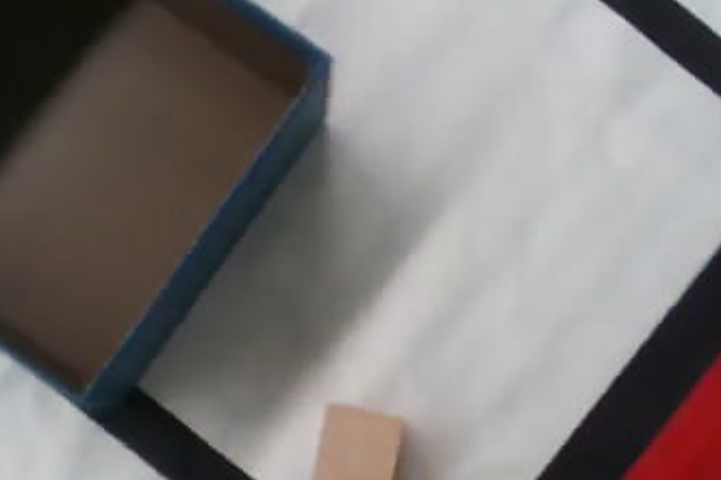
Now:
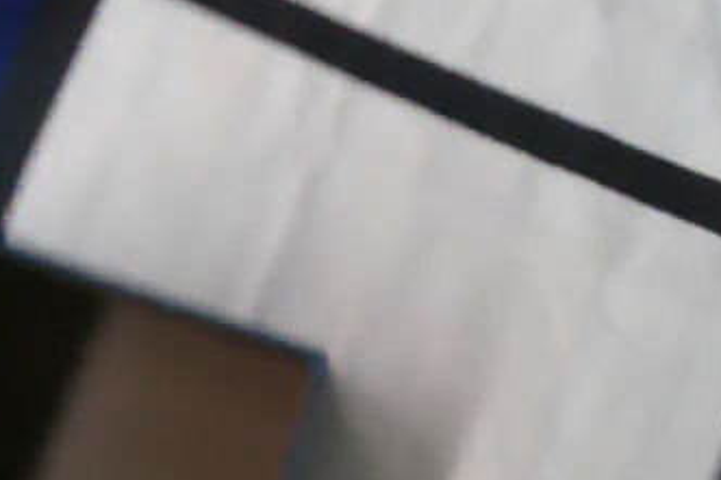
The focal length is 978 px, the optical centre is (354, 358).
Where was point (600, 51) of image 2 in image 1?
out of view
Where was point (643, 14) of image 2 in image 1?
out of view
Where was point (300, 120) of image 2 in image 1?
out of view
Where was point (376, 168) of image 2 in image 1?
out of view
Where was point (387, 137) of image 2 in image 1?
out of view
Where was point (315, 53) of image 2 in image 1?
out of view
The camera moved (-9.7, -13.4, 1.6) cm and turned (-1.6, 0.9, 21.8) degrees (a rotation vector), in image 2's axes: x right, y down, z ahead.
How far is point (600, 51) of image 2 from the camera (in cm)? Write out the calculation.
Match in image 1: out of view, so can't triangulate
Estimated depth ≈ 39.1 cm
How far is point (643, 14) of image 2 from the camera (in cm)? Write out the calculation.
Match in image 1: out of view, so can't triangulate
Estimated depth ≈ 39.3 cm
